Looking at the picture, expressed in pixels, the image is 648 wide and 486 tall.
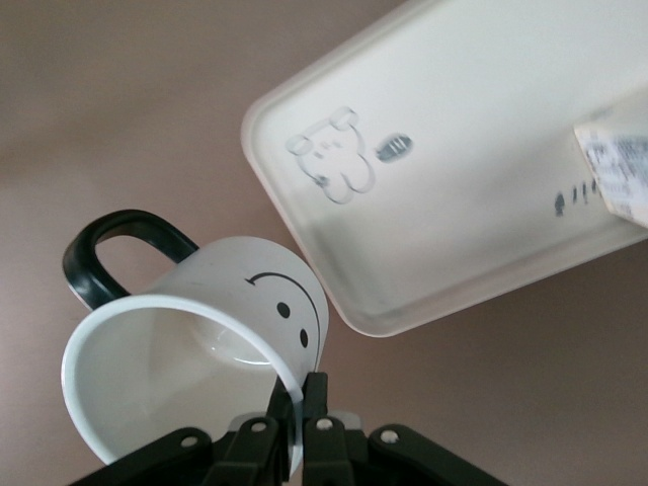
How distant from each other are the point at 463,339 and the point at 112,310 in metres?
0.289

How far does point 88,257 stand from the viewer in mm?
147

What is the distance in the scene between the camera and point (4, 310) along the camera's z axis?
16.93 inches

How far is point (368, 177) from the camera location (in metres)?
0.310

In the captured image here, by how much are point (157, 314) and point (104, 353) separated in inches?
1.40

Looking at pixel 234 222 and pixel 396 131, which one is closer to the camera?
pixel 396 131

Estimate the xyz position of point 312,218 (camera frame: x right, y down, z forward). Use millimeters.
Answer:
(-12, -24, 329)

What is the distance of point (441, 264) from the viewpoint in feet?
1.056

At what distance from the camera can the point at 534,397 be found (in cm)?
34.7

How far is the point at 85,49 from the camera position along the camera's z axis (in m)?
0.320

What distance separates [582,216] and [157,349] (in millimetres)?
301

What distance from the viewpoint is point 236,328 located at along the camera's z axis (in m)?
0.129

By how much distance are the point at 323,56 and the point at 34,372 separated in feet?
1.551

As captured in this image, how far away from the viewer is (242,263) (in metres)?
0.163

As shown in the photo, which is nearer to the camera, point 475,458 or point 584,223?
point 584,223

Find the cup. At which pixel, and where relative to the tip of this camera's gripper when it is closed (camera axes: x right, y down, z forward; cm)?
(204, 345), offset (-6.0, -0.6, 6.0)

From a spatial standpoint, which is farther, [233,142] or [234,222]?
[234,222]

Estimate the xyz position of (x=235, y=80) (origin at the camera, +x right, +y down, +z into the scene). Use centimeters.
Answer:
(-7.2, -13.1, 30.6)
